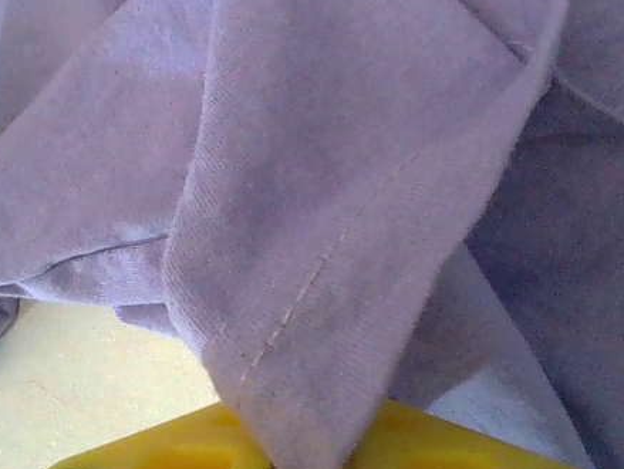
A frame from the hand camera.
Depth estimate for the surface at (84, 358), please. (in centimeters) ~18.1 cm
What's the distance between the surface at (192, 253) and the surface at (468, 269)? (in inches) ~1.8 in
